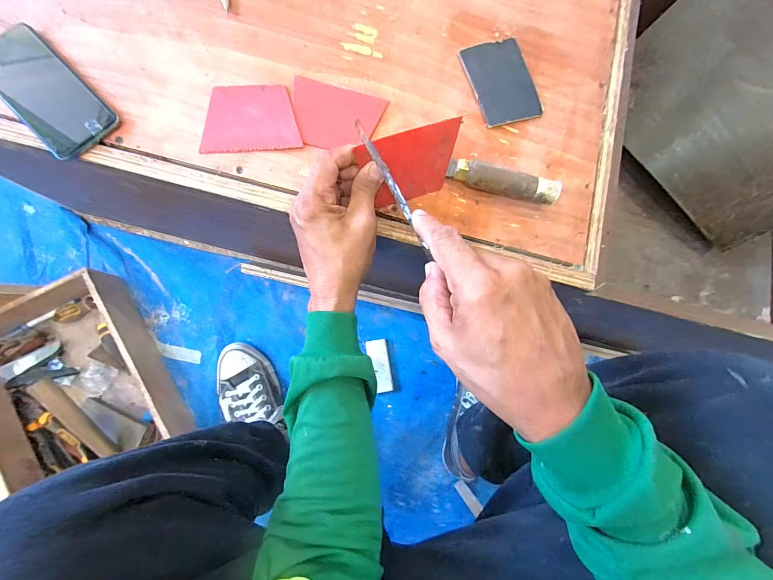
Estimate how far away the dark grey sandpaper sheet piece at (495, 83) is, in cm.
41.3
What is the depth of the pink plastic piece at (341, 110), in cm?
38.9
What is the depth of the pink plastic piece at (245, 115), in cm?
37.7
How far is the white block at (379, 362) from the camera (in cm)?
67.5
